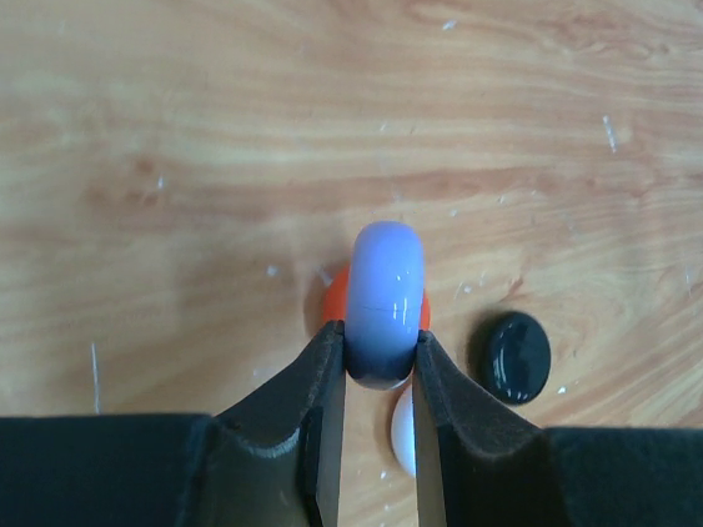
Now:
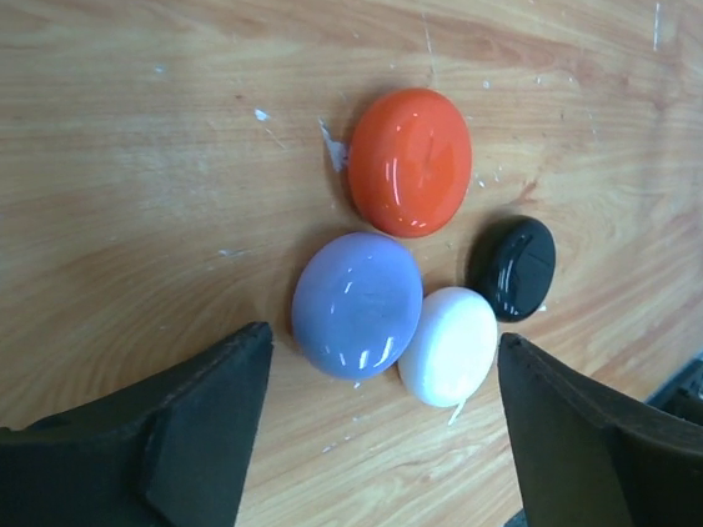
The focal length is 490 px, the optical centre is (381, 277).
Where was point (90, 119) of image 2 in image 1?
[157, 294]
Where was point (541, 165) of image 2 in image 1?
[523, 265]
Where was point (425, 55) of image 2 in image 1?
[394, 204]
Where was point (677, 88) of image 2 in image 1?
[651, 174]
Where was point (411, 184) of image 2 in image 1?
hidden
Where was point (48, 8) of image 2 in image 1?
[131, 233]
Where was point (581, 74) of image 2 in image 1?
[543, 186]
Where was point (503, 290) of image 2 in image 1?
[501, 378]
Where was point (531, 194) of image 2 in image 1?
[519, 290]
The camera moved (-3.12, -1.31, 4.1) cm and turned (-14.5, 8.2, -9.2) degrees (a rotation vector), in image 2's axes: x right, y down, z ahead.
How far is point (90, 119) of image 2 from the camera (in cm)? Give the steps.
In image 1: (157, 294)
Lens distortion: small
Without the rotation = (157, 294) rotated by (14.5, -8.2, 9.2) degrees = (66, 118)
Shift in x = 66 - 90 = -24 px
Pixels from centre = 66 - 381 = -315 px
Depth = (focal length * move right - pixels from centre * move ahead) / shift = (490 * (-3.12) - (-315) * 4.1) / (-24) = (-1528.8 - (-1291.5)) / (-24) = -237.3 / (-24) = 9.9 cm
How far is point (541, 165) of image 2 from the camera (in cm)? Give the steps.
In image 1: (523, 265)
Lens distortion: small
Without the rotation = (523, 265) rotated by (14.5, -8.2, 9.2) degrees = (463, 158)
Shift in x = 463 - 541 = -78 px
Pixels from centre = 463 - 381 = 82 px
Depth = (focal length * move right - pixels from centre * move ahead) / shift = (490 * (-3.12) - 82 * 4.1) / (-78) = (-1528.8 - 336.2) / (-78) = -1865 / (-78) = 23.9 cm
